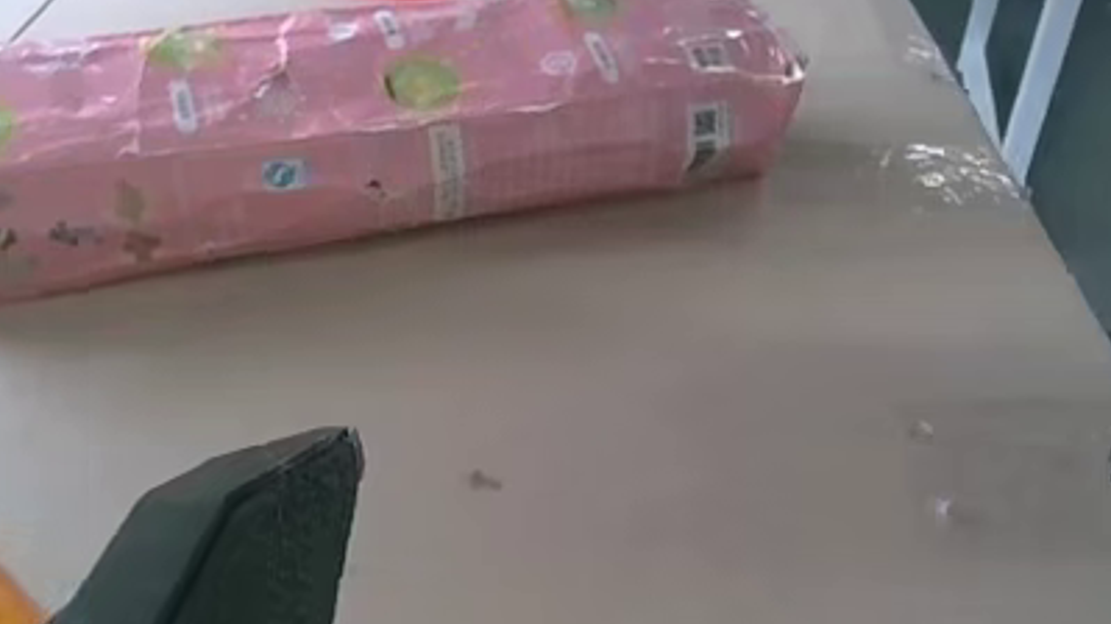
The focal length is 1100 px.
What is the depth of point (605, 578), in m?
0.228
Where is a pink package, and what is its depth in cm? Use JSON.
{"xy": [20, 171], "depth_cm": 26.6}
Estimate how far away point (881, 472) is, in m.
0.255
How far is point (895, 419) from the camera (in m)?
0.269
